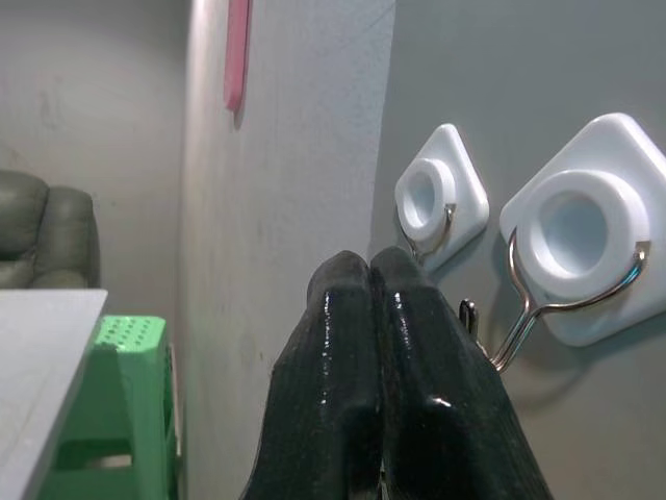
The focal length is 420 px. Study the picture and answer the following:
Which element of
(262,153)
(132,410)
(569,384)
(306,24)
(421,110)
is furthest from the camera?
(132,410)

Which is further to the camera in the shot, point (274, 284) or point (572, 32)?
point (274, 284)

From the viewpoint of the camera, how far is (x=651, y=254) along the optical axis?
0.082 m

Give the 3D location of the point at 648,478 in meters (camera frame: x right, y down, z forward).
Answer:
(0.062, 0.046, 0.083)

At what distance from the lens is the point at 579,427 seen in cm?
9.5

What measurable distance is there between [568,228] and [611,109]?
0.028 meters

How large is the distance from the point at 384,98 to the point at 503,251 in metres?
0.099

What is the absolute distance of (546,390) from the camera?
103 millimetres

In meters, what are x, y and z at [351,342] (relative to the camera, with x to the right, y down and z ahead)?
(0.003, 0.015, 0.064)

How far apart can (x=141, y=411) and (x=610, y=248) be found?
955 mm

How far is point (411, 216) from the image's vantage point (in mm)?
153

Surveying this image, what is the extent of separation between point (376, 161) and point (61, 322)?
2.603 feet

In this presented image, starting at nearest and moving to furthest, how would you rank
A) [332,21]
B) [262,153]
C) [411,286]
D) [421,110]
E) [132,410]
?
[411,286], [421,110], [332,21], [262,153], [132,410]

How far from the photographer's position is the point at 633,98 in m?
0.090

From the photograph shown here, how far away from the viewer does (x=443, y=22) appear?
147 mm

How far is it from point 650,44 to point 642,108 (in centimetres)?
1.3

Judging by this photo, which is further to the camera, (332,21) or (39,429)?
(39,429)

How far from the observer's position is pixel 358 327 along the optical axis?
6.7 centimetres

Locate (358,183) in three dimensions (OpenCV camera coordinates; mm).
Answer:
(12, -30, 206)

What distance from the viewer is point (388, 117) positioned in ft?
0.599

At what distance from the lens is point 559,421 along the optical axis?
0.326 ft

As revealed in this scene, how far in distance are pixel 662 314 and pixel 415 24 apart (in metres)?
0.133

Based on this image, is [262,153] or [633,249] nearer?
[633,249]
